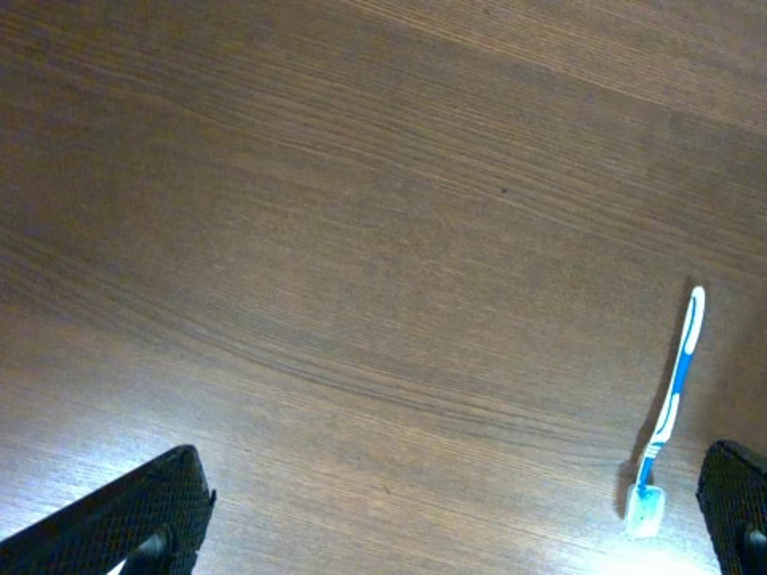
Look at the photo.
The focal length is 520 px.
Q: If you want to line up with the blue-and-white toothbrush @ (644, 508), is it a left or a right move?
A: right
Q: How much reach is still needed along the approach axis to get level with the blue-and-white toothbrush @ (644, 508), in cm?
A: 20.6
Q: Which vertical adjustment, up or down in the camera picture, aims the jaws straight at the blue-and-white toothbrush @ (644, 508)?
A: down
